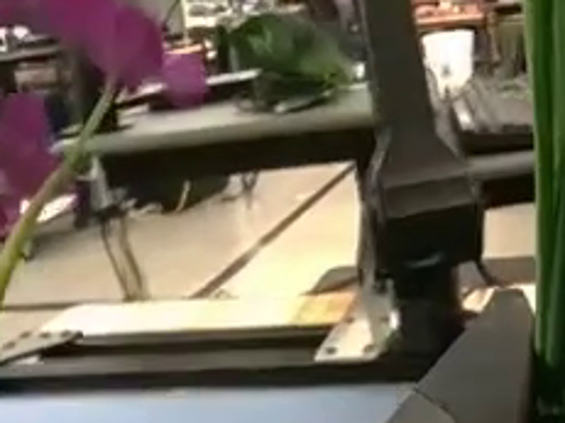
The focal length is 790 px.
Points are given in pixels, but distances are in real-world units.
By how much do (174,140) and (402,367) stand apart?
1.614 ft

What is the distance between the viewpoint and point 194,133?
0.982 meters

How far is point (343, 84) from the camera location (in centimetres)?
111.7

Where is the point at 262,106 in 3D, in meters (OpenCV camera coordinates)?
(-0.020, -0.135, 1.051)

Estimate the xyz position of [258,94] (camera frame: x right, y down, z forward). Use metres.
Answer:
(-0.027, -0.155, 1.083)

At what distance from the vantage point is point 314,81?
1106 mm

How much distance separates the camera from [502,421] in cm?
6.7

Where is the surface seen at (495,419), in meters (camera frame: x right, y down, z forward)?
(0.018, 0.018, 0.068)

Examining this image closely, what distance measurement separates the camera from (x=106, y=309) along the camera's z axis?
845mm

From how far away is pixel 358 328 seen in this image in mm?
647

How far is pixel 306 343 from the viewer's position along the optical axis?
0.661 m

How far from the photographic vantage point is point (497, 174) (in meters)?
0.932

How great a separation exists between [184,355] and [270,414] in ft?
0.417

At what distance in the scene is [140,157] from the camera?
1.013 metres

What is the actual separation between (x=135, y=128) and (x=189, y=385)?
0.470 meters
